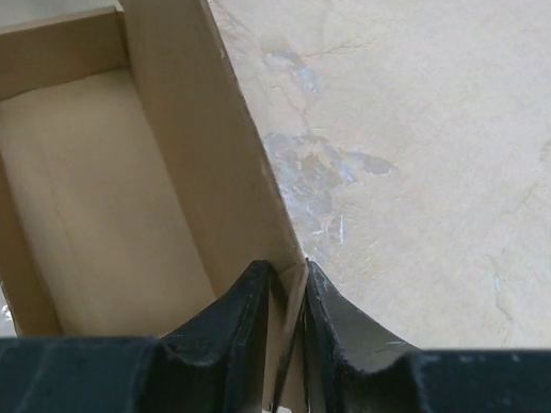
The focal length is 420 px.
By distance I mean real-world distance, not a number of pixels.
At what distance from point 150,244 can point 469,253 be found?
0.209m

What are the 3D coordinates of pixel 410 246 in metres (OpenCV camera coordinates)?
(0.090, 0.027, 0.276)

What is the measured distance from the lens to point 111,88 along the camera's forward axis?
10.73 inches

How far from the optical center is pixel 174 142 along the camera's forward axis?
22.3 centimetres

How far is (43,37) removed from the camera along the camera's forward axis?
0.235 m

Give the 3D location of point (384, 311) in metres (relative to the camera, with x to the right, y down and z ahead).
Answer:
(0.069, 0.067, 0.262)

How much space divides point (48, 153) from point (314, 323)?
22.6 centimetres

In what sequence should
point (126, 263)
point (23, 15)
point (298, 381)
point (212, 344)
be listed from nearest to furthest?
point (212, 344) < point (298, 381) < point (126, 263) < point (23, 15)

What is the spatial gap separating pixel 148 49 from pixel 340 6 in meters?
0.173

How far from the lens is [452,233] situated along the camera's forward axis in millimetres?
283

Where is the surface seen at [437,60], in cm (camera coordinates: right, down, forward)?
(12.5, -11.3, 32.0)

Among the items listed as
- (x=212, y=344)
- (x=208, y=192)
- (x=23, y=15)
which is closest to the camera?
(x=212, y=344)

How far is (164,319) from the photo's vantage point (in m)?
0.240

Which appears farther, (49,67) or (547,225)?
(547,225)

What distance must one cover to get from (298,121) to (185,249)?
0.115 meters

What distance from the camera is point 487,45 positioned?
331 mm

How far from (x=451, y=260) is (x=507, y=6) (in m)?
0.227

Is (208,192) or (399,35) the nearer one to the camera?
(208,192)

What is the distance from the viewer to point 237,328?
0.086m

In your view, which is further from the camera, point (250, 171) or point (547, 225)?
point (547, 225)

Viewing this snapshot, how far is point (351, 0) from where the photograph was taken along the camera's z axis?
12.75 inches

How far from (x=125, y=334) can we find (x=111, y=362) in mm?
224

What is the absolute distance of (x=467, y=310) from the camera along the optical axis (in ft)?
0.883
